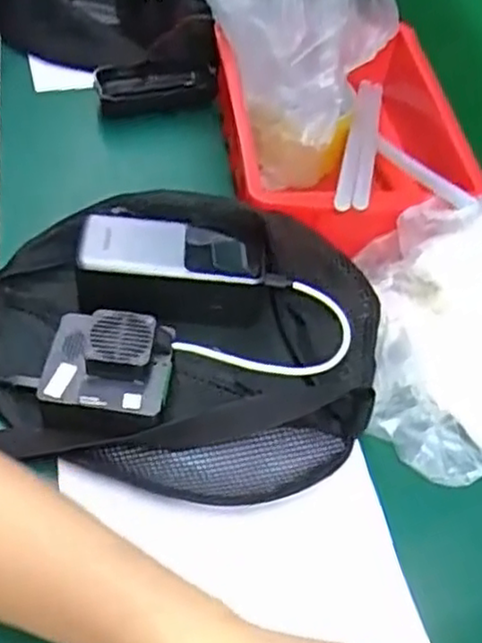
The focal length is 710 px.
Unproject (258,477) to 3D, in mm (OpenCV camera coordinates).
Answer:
(11, 98, 436)

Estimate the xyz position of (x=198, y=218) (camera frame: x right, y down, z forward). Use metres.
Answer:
(-0.031, -0.072, 0.515)

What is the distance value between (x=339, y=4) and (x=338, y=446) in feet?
1.074

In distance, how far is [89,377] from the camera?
43.5cm

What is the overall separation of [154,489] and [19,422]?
98mm

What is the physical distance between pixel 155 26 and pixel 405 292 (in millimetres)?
384

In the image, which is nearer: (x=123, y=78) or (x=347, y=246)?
(x=347, y=246)

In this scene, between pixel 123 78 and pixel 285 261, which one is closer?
pixel 285 261

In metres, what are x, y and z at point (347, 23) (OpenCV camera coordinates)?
(0.076, -0.213, 0.546)

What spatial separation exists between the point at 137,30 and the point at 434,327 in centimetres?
43.3

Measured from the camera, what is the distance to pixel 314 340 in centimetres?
49.9

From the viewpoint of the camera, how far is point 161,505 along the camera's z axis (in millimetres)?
431

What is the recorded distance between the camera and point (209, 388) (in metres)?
0.482

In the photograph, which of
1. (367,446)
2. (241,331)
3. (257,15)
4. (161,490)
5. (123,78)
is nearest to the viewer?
(161,490)

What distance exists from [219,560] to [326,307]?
0.623 ft

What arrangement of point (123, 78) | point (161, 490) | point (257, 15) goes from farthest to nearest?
1. point (123, 78)
2. point (257, 15)
3. point (161, 490)

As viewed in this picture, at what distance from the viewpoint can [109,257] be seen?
1.588ft

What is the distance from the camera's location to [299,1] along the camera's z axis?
1.811 feet

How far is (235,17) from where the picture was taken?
1.979ft

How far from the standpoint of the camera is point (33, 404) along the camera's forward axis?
0.447 metres

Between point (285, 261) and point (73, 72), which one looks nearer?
point (285, 261)

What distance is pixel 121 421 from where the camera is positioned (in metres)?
0.432

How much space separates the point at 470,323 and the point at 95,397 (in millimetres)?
271
